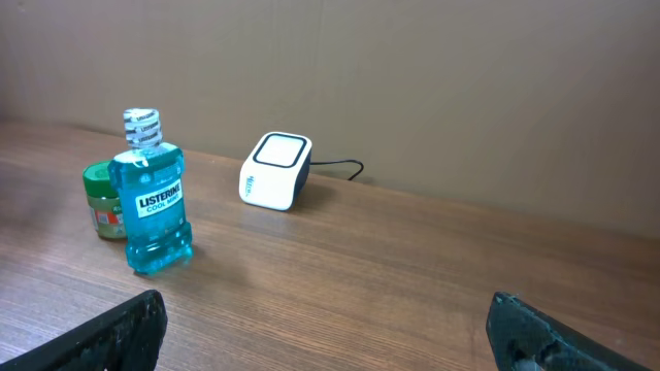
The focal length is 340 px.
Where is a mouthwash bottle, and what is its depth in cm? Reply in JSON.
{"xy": [145, 169], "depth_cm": 32.4}
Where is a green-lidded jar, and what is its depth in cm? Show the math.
Location: (104, 204)
Edges: (94, 164), (113, 238)
Apparent span = √((113 - 94)² + (238 - 164)²) = 76 px
Physical span ≈ 9.3 cm
Distance from the camera = focal length × physical span / apparent span = 340 × 9.3 / 76 = 41.6 cm
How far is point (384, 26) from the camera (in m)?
0.552
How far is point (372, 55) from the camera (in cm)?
57.4
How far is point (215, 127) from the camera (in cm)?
70.8
